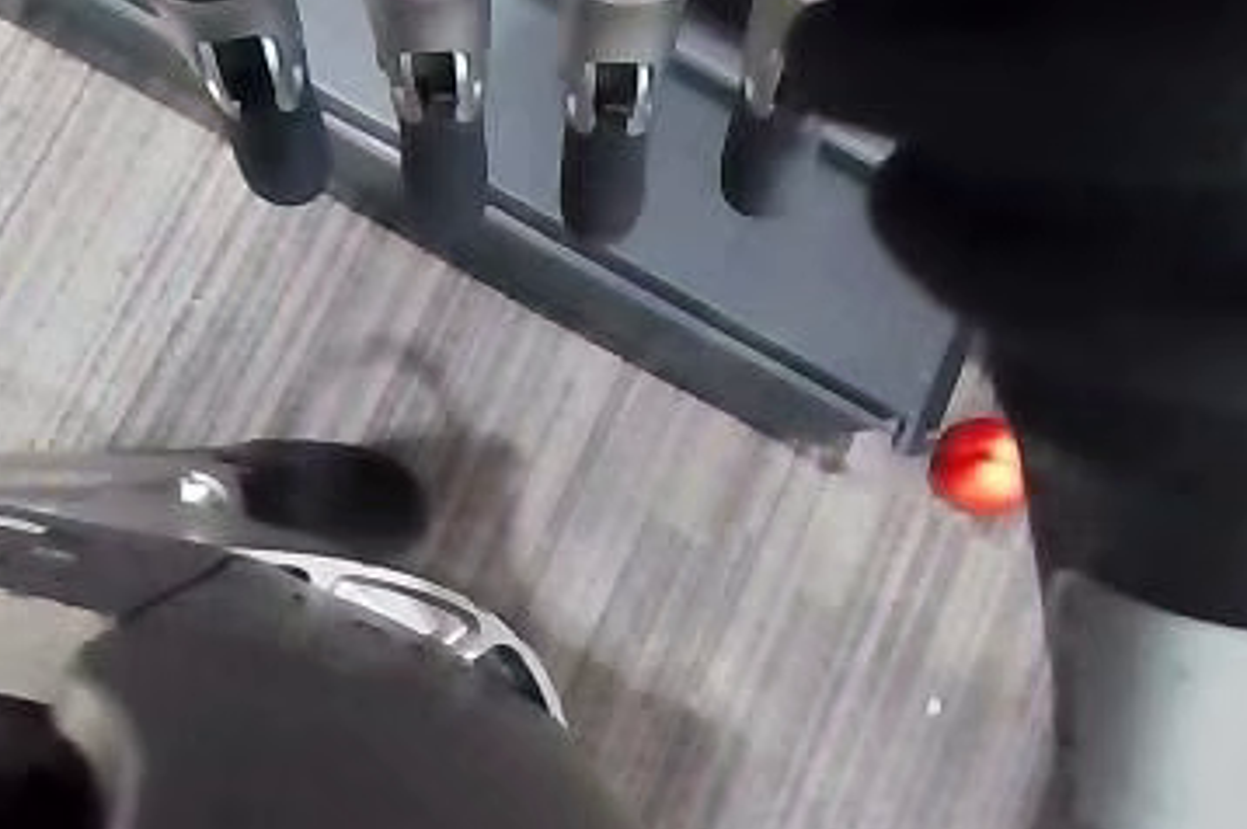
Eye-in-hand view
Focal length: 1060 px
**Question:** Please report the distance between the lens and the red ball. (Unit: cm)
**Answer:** 61.5

